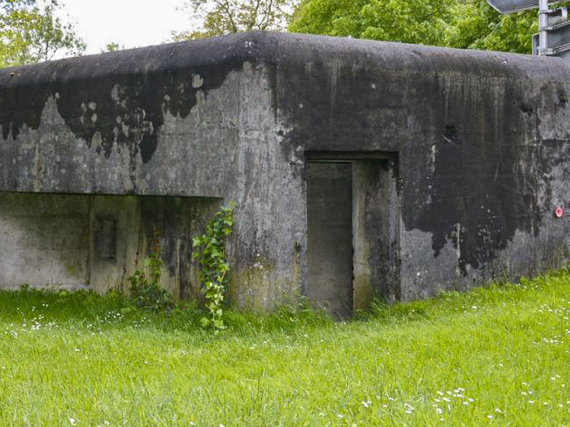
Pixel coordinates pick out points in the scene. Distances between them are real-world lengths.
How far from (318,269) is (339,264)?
22 centimetres

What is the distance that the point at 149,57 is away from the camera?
681cm

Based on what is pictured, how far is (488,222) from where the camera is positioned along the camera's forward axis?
24.8 ft

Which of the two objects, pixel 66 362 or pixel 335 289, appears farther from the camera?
pixel 335 289

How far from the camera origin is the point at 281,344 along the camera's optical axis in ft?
17.9

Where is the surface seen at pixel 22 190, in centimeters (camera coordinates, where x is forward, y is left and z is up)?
(772, 279, 24)

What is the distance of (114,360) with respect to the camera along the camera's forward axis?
4984mm

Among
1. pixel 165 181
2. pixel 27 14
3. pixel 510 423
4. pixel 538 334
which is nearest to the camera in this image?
pixel 510 423

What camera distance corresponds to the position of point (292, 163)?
638cm

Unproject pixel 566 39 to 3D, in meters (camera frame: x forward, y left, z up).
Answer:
(8.72, -3.25, 2.01)

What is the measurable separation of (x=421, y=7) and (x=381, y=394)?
71.4ft

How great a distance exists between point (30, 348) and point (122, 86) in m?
2.71

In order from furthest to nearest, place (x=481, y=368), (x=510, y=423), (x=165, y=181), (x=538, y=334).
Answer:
(x=165, y=181), (x=538, y=334), (x=481, y=368), (x=510, y=423)

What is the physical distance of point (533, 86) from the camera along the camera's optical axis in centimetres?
795

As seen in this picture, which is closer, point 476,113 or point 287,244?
point 287,244

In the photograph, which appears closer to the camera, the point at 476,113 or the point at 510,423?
the point at 510,423

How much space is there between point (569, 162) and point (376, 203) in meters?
2.55

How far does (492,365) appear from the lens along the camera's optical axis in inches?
189

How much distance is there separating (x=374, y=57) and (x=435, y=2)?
19515 mm

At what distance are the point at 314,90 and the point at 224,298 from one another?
1.97 meters

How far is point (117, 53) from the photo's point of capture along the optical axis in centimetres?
720

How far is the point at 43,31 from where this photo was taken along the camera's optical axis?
141 ft

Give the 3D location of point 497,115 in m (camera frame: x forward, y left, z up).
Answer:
(7.66, -2.17, 1.00)
